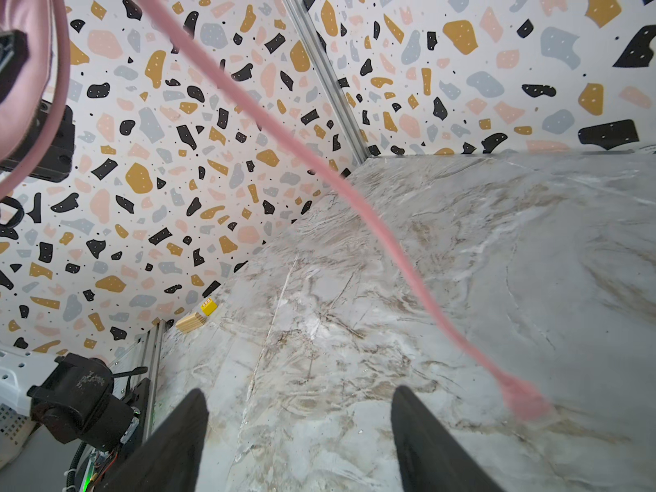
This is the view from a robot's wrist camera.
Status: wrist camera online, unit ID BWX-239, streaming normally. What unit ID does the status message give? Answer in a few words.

BWX-239

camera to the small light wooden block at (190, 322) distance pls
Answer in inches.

Maybe 22.6 inches.

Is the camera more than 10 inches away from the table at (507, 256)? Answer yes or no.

yes

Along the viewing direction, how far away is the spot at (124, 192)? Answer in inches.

Somewhere near 23.9 inches.

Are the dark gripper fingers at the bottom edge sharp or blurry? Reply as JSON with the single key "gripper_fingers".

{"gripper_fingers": "blurry"}

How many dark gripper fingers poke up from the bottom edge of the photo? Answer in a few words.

Two gripper fingers

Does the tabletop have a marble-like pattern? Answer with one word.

Yes

